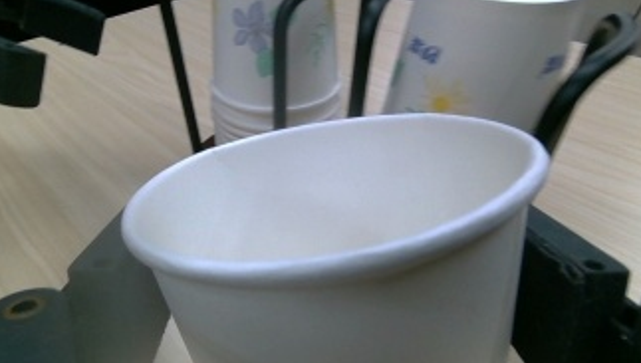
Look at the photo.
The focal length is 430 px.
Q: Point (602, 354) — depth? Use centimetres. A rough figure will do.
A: 7 centimetres
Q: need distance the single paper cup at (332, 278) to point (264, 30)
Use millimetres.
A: 164 millimetres
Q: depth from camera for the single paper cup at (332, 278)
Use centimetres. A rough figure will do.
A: 5 centimetres
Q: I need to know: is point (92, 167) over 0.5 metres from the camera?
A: no
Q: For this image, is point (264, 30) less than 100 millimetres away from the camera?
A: no
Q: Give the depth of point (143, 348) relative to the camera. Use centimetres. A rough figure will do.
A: 7 centimetres
